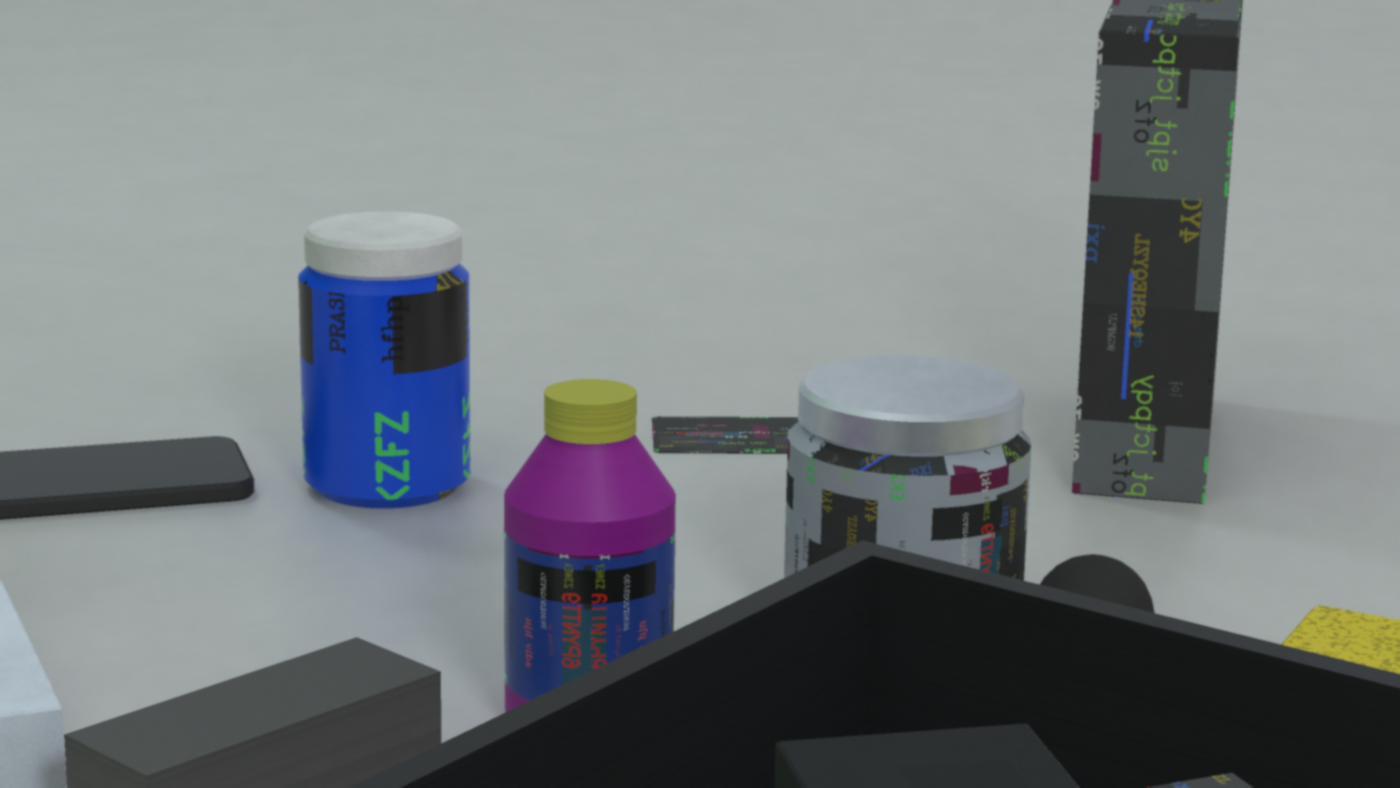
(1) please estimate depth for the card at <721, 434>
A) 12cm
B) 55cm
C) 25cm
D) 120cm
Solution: D)
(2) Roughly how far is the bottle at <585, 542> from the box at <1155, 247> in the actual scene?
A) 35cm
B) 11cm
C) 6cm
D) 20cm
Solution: A)
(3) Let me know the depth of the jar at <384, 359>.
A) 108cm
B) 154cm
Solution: A)
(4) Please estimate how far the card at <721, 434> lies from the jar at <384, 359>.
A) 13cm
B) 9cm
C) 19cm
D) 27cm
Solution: C)
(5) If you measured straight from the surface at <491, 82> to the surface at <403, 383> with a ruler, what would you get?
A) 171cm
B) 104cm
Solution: B)
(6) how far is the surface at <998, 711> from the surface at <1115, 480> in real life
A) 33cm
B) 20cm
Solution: A)
